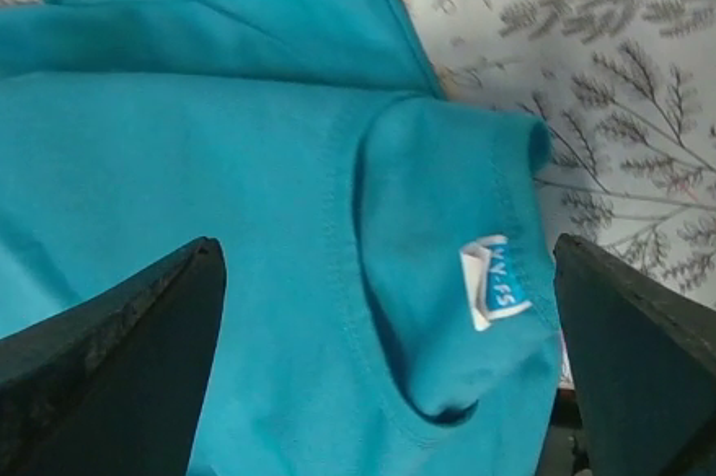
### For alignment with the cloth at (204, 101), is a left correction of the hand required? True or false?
true

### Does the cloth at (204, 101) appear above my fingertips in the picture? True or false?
true

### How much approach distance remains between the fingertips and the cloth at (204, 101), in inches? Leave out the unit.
4.8

